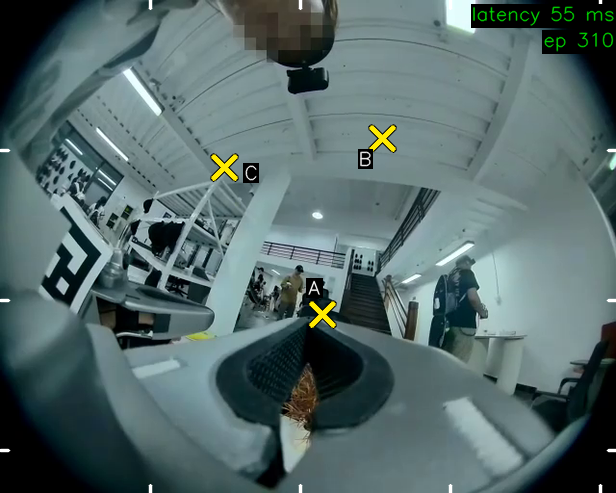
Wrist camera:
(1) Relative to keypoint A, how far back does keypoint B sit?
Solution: 0.60 metres.
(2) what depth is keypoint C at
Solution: 2.04 metres.
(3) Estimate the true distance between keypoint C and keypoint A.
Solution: 2.58 metres.
